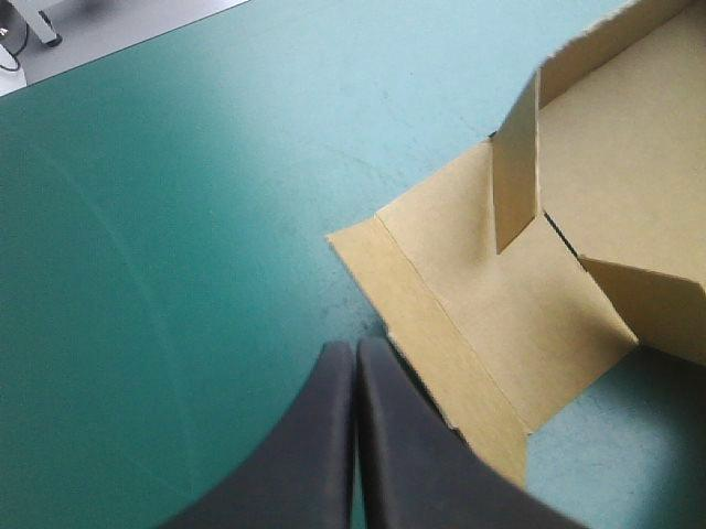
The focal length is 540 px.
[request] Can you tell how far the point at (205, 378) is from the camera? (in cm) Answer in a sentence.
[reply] The point at (205, 378) has a depth from the camera of 38.5 cm.
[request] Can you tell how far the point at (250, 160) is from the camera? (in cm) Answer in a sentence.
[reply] The point at (250, 160) has a depth from the camera of 47.0 cm.
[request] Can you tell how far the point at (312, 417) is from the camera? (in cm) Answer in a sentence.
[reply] The point at (312, 417) has a depth from the camera of 8.5 cm.
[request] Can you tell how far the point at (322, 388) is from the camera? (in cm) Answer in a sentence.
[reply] The point at (322, 388) has a depth from the camera of 9.4 cm.
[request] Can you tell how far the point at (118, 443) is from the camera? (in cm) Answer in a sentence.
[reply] The point at (118, 443) has a depth from the camera of 37.0 cm.
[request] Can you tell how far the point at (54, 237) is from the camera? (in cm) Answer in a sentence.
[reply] The point at (54, 237) has a depth from the camera of 45.1 cm.
